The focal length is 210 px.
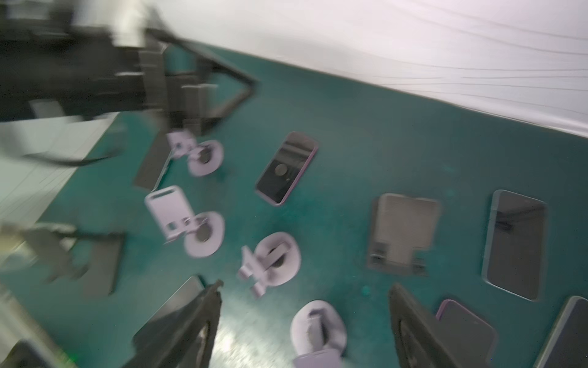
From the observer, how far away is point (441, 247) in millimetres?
342

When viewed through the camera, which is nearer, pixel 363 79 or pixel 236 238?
pixel 236 238

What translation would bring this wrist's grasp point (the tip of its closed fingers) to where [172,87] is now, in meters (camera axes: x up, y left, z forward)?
(0.117, 0.104, 0.069)

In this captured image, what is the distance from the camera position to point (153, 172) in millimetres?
483

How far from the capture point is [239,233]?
0.406 meters

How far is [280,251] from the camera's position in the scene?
1.191ft

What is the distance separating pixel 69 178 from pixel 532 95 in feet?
3.361

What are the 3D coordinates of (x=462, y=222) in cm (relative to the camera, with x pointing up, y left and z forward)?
(-7.2, -26.5, 34.9)

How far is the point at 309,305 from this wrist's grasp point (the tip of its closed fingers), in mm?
289

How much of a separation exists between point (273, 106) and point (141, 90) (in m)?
0.356

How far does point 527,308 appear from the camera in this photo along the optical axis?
297mm

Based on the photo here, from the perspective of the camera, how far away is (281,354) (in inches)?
12.87

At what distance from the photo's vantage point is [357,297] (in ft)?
1.104

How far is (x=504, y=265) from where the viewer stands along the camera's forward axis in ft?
1.030

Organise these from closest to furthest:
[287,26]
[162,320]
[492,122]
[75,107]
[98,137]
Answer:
[75,107], [162,320], [492,122], [287,26], [98,137]

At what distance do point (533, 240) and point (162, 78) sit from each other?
20.16 inches

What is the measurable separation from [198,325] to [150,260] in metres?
0.450

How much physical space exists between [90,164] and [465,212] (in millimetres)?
853

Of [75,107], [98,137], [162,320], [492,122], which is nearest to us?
[75,107]

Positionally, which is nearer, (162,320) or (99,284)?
(162,320)

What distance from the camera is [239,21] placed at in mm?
501

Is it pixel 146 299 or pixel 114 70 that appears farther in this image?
pixel 146 299

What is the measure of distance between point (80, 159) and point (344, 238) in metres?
0.708

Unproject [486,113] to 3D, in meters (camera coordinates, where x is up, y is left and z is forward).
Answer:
(0.118, -0.358, 0.407)

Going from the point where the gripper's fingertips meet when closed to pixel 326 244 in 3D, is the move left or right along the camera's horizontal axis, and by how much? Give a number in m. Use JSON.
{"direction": "right", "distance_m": 0.041}

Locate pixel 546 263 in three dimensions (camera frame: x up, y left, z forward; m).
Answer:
(-0.122, -0.363, 0.310)

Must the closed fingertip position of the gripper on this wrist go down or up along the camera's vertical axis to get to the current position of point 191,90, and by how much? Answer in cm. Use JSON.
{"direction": "up", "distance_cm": 11.5}
